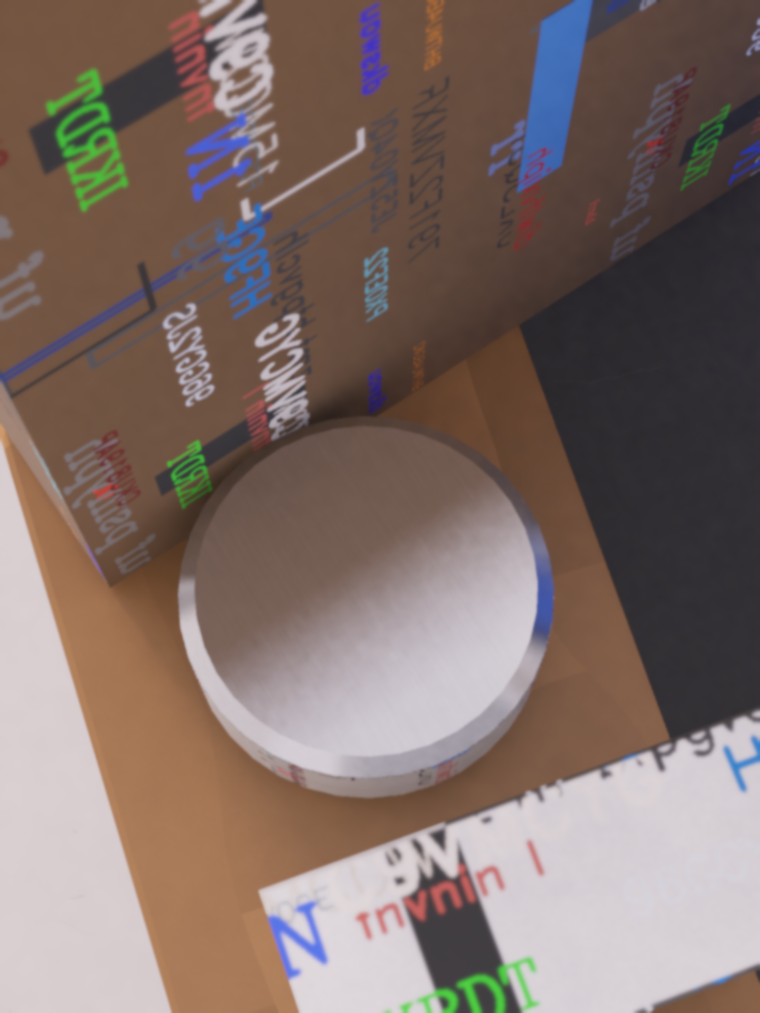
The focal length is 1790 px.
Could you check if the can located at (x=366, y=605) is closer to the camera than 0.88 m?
Yep

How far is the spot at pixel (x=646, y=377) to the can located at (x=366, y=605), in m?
Roughly 0.105 m

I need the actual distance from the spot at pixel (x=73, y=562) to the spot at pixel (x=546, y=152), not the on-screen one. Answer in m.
Roughly 0.155 m

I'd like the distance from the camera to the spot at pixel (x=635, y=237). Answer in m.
Roughly 0.457 m

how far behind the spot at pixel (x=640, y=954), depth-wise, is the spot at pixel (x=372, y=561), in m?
Roughly 0.147 m

